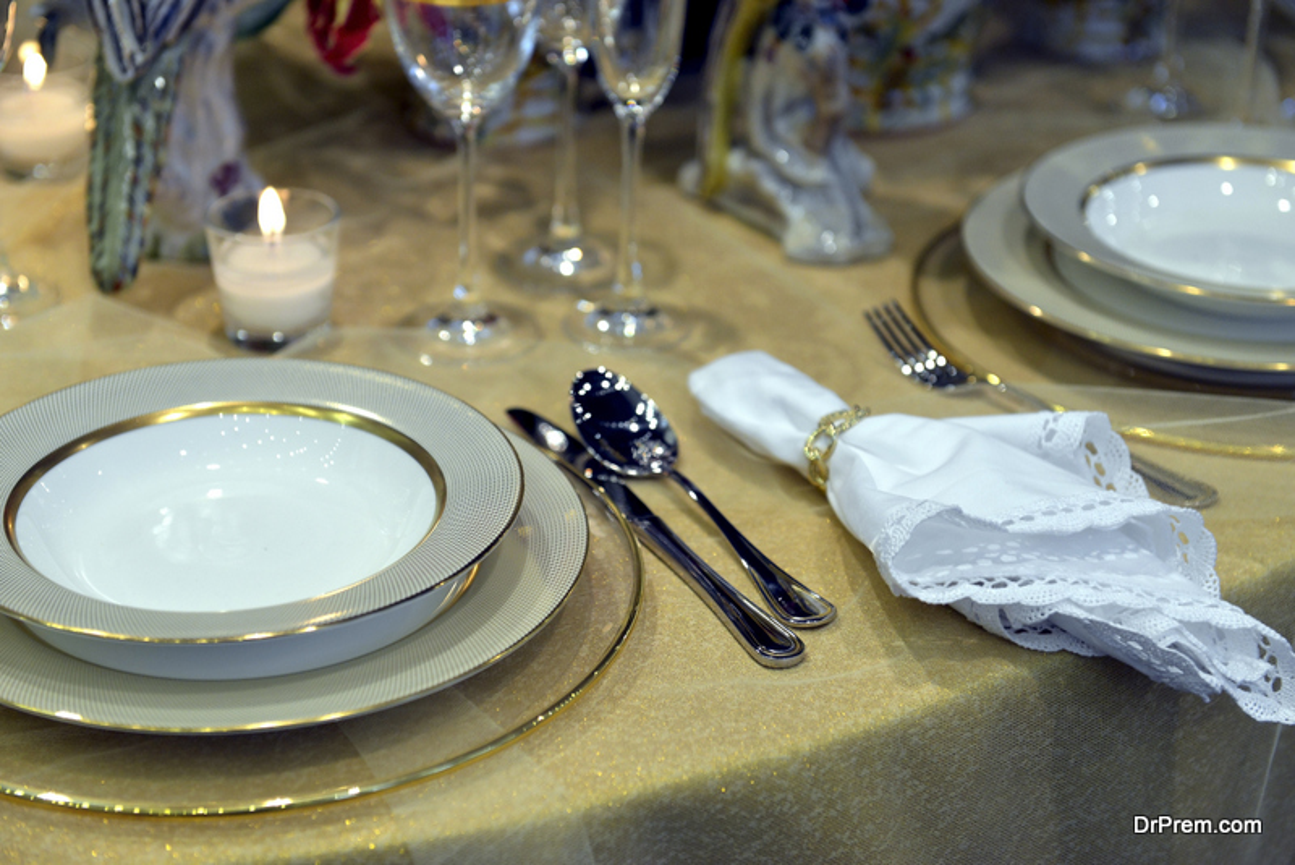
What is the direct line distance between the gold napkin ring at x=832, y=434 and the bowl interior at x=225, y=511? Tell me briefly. Somewhere around 233 mm.
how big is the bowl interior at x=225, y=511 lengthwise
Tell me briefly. 153 mm, roughly.
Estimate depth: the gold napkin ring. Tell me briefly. Close to 724 mm.
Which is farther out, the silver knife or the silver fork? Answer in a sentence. It would be the silver fork.
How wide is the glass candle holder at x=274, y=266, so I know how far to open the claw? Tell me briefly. 56 mm wide.
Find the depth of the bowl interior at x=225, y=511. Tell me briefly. Roughly 668 mm from the viewpoint.
